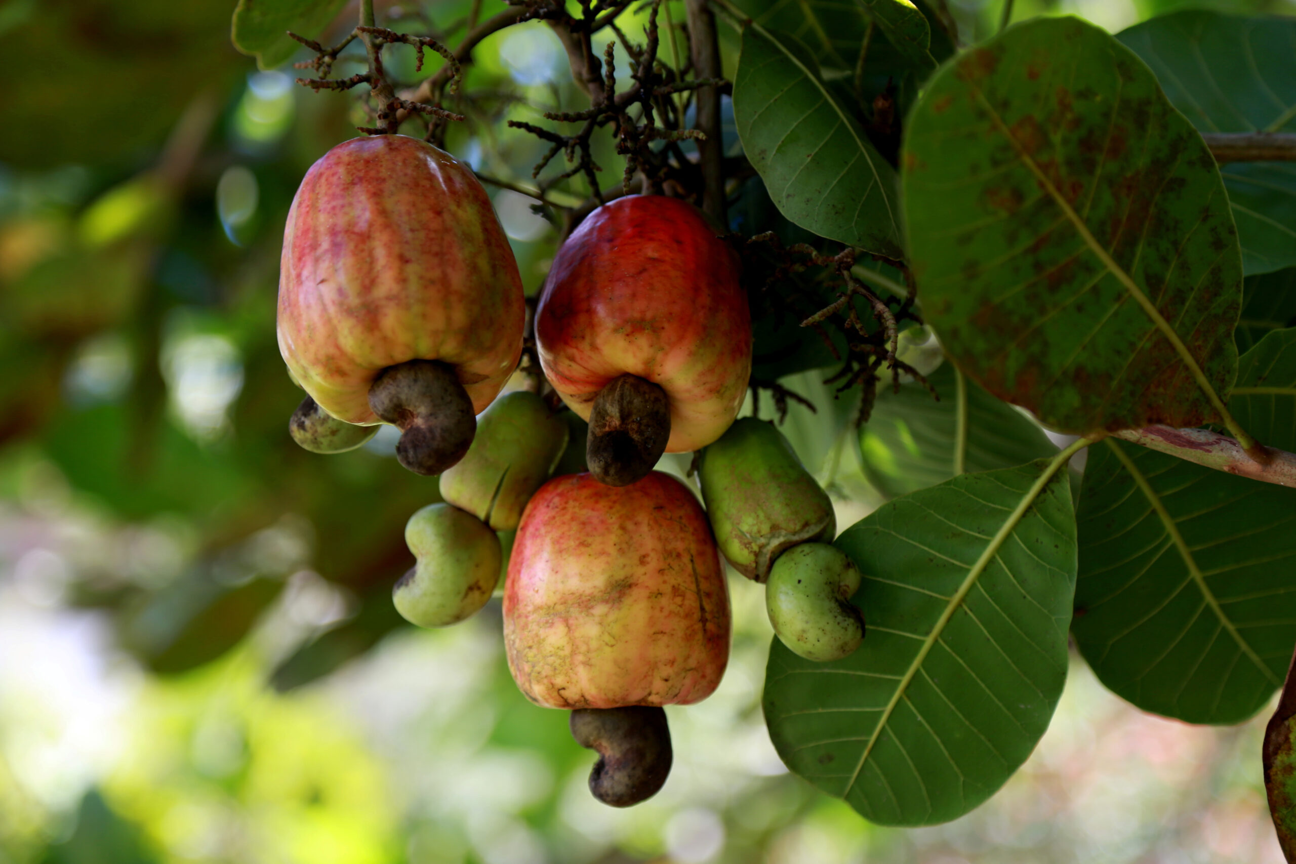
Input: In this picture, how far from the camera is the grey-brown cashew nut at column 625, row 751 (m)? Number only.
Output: 0.371
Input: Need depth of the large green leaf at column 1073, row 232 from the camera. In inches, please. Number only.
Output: 12.6
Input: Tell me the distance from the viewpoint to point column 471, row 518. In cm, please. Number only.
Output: 40.7
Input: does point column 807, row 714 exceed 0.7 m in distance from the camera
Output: no
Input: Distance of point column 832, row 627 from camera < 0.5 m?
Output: yes
